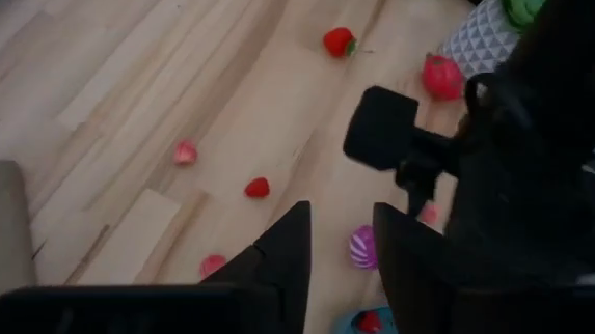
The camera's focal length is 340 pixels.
Could you estimate how far point column 383, row 127 is from the camera? A rough figure will do. Say it as you would aloud.
Answer:
Two hundred sixteen millimetres.
Please report the distance between the lens and point column 142, row 156. A rough figure will do. Say it as you would aloud.
Answer:
Three hundred eighty millimetres.
So how far away from us is point column 224, row 144 in this picture? A rough figure will do. Say it as you would aloud.
Answer:
Four hundred six millimetres.
